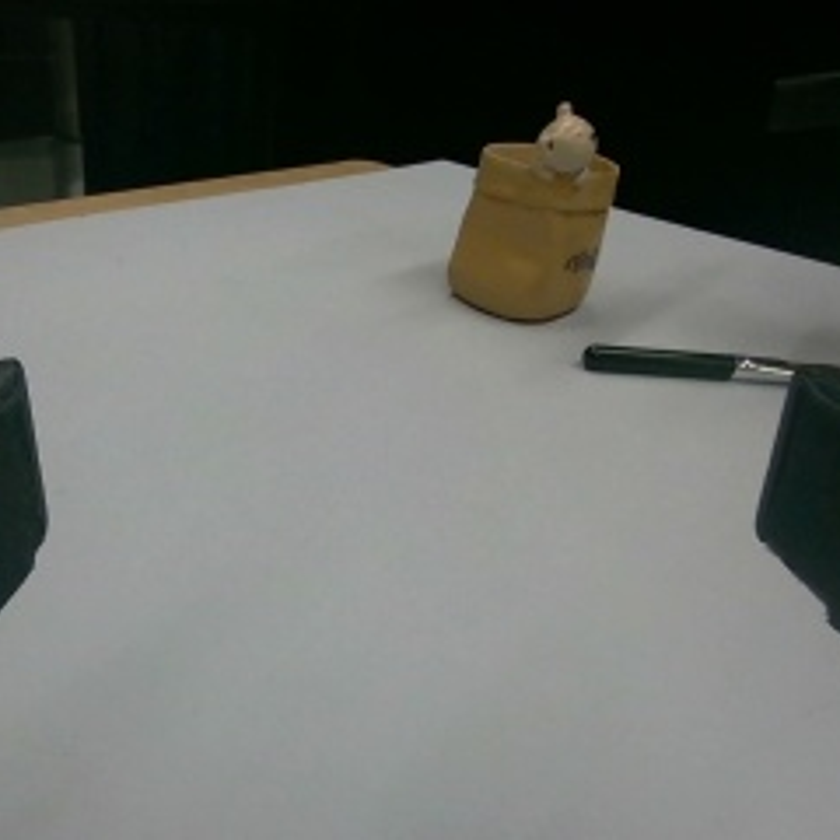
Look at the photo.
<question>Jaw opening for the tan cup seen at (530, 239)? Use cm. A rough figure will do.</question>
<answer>approx. 7 centimeters</answer>
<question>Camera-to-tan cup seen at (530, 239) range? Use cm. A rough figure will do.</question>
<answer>approx. 38 centimeters</answer>
